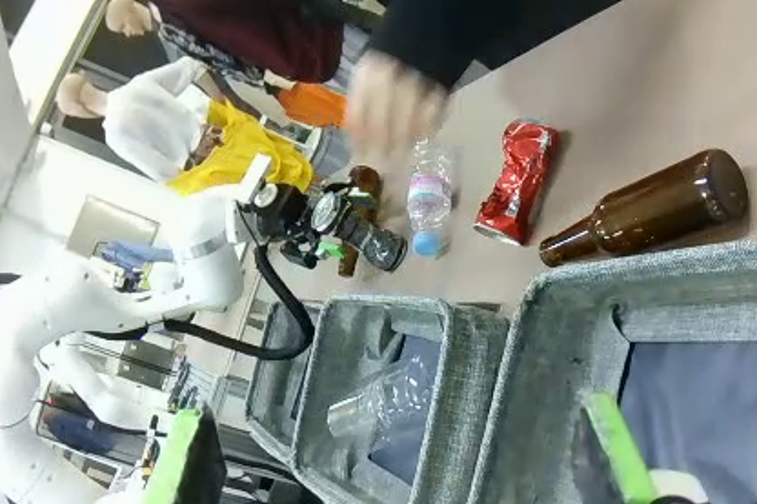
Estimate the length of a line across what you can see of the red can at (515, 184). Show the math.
Physical size ≈ 12.4 cm
Endpoints: (498, 237), (537, 121)
Size in the image = sqrt((537 - 498)^2 + (237 - 121)^2) = 122 px
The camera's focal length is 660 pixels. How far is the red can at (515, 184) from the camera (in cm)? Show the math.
Distance = focal length * physical size / size in the image = 660 * 12.4 / 122 = 67.1 cm
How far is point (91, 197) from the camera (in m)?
5.76
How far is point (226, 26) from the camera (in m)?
2.13
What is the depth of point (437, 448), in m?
0.52
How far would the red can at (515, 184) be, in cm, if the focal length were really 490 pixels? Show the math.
Distance = focal length * physical size / size in the image = 490 * 12.4 / 122 = 49.8 cm
